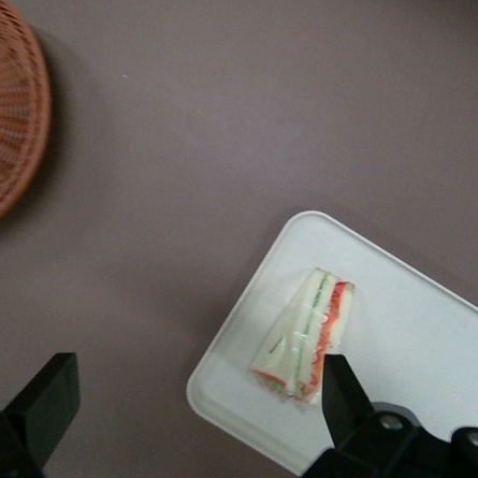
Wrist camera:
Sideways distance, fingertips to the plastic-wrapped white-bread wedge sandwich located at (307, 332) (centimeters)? right by 8.3
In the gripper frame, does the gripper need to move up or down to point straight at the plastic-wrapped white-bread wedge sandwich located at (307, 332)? down
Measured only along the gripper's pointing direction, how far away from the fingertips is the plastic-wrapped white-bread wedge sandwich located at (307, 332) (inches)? 8.8
